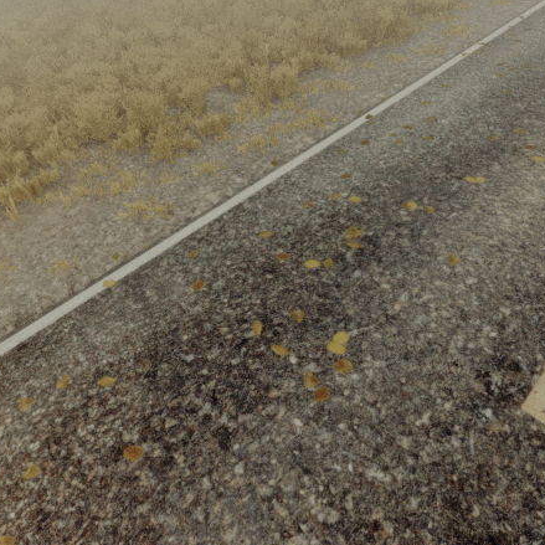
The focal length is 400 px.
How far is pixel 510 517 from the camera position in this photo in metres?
2.79

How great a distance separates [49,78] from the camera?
8206 millimetres

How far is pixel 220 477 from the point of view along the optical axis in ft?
9.50

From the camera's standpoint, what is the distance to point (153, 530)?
8.77ft

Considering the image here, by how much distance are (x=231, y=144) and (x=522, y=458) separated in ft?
17.5

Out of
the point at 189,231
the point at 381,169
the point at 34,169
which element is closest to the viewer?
the point at 189,231

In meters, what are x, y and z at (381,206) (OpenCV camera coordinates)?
(1.27, -0.80, 4.89)

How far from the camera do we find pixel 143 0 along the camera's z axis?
1253 centimetres

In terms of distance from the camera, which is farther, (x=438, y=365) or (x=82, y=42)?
(x=82, y=42)

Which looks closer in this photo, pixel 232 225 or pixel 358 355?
pixel 358 355

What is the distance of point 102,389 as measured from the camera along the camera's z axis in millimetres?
3360

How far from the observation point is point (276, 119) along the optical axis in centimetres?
693

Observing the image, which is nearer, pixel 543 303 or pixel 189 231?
pixel 543 303

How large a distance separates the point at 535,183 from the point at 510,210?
2.18 feet

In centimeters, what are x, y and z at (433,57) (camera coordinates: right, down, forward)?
(327, -445, 839)

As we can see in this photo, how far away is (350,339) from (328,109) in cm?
492

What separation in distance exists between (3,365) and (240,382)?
2.29 m

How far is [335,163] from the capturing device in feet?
18.5

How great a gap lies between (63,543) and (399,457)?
7.70 feet

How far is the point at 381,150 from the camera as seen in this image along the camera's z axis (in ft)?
18.9

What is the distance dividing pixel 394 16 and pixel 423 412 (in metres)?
9.13

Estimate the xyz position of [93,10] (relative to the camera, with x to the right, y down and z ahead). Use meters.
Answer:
(-5.88, -8.64, 11.88)

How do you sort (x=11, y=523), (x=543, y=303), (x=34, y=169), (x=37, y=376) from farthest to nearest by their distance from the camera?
(x=34, y=169), (x=543, y=303), (x=37, y=376), (x=11, y=523)
